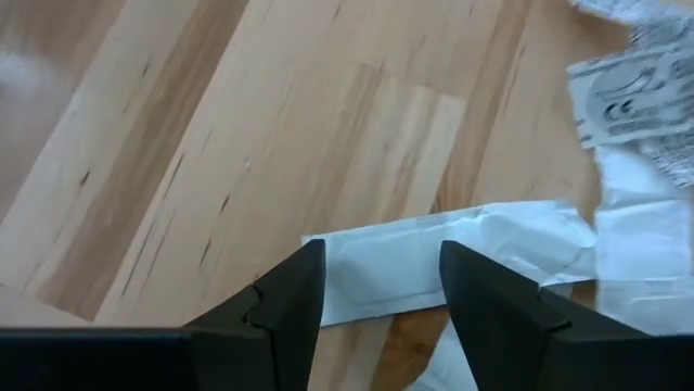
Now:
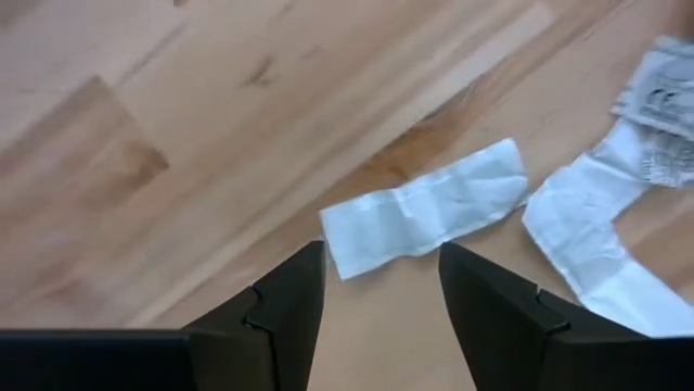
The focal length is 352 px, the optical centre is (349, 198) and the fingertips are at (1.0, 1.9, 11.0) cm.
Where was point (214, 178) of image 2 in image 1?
out of view
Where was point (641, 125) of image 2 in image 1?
[623, 143]
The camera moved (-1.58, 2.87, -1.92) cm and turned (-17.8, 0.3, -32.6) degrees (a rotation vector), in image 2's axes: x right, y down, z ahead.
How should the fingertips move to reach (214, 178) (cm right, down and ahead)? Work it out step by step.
In image 1: out of view, so can't triangulate
Depth by eye: about 14.0 cm
Right of the camera = (x - centre x) * depth / focal length = (214 - 349) * 14.0 / 352 = -5.4 cm
Down from the camera = (y - centre y) * depth / focal length = (178 - 198) * 14.0 / 352 = -0.8 cm
Offset = (right, down, depth) - fingertips = (-5.4, -0.8, 14.0) - (1.0, 1.9, 11.0) = (-6.4, -2.7, 3.0) cm
Would the fingertips close on that exact spot? no
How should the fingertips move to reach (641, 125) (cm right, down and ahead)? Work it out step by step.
In image 1: (623, 143)
Lens distortion: small
With the camera's turn undone = (623, 143) rotated by (17.8, -0.3, 32.6) degrees = (644, 197)
Shift in y = 197 - 125 = 72 px
Pixels from centre = 197 - 198 = -1 px
Depth = (focal length * move down - pixels from centre * move ahead) / shift = (352 * 2.87 - (-1) * (-1.92)) / 72 = (1010.24 - 1.92) / 72 = 1008.32 / 72 = 14.0 cm
Right of the camera: about 11.8 cm
Down from the camera: about -2.9 cm
Offset = (right, down, depth) - fingertips = (11.8, -2.9, 14.0) - (1.0, 1.9, 11.0) = (10.8, -4.8, 3.0) cm
Would the fingertips close on that exact spot? no
